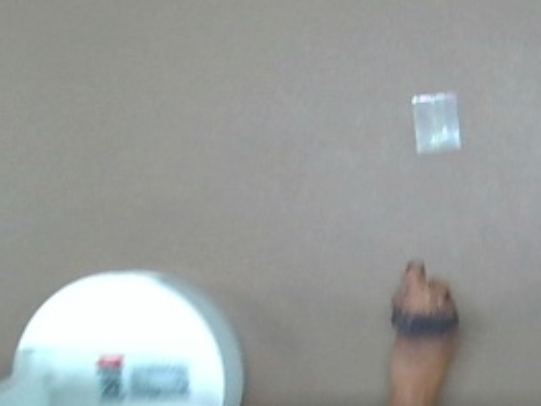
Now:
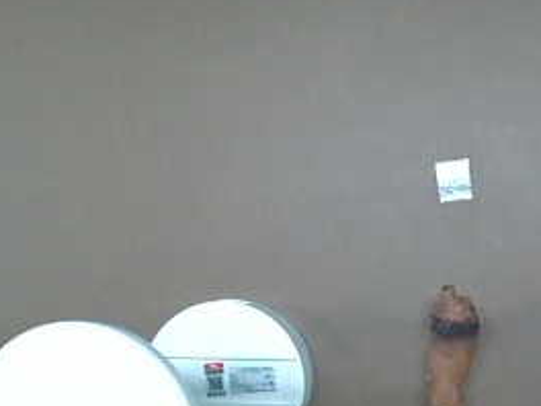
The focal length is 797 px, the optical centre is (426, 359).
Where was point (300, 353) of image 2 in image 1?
[222, 347]
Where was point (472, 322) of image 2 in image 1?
[445, 317]
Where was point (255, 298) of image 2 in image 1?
[170, 271]
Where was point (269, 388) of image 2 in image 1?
[180, 394]
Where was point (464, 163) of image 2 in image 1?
[450, 98]
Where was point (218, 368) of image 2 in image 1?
[115, 364]
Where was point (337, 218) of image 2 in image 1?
[279, 170]
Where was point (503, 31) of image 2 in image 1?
out of view
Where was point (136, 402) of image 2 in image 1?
out of view
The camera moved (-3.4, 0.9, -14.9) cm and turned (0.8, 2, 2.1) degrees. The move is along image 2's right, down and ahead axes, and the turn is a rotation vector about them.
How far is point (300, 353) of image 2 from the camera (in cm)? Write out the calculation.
In image 1: (222, 347)
Lens distortion: small
Without the rotation = (222, 347) rotated by (-0.8, -2, -2.1) degrees = (192, 366)
Parallax in x = 192 − 300 = -108 px
Pixels from centre = 192 − 426 = -234 px
Depth = (focal length × move right − pixels from centre × move ahead) / parallax = (797 × (-3.4) − (-234) × (-14.9)) / (-108) = (-2709.8 − 3486.6) / (-108) = -6196.4 / (-108) = 57.4 cm
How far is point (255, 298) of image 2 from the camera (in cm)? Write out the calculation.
In image 1: (170, 271)
Lens distortion: small
Without the rotation = (170, 271) rotated by (-0.8, -2, -2.1) degrees = (136, 291)
Parallax in x = 136 − 255 = -119 px
Pixels from centre = 136 − 426 = -290 px
Depth = (focal length × move right − pixels from centre × move ahead) / parallax = (797 × (-3.4) − (-290) × (-14.9)) / (-119) = (-2709.8 − 4321) / (-119) = -7030.8 / (-119) = 59.1 cm
